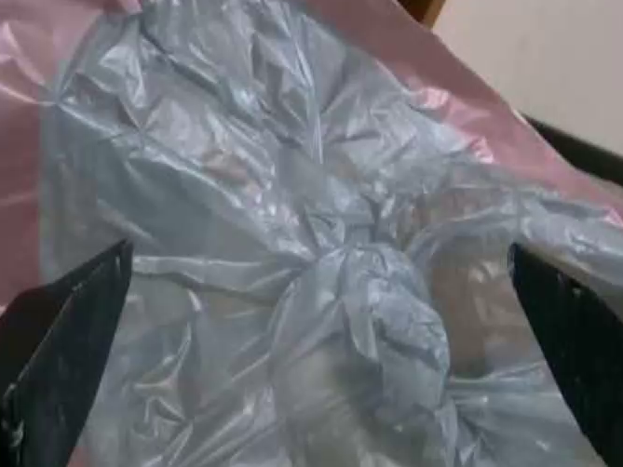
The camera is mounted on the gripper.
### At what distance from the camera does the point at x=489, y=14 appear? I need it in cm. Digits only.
80.1

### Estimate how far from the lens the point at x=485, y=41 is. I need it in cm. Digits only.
83.2

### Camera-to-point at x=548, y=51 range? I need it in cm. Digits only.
86.5

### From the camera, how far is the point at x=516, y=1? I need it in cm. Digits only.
79.6

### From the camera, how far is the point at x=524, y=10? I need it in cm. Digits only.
81.1

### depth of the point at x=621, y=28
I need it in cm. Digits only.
86.4

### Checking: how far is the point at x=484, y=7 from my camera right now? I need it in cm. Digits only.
79.3

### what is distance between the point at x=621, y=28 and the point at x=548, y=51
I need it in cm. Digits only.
12.7

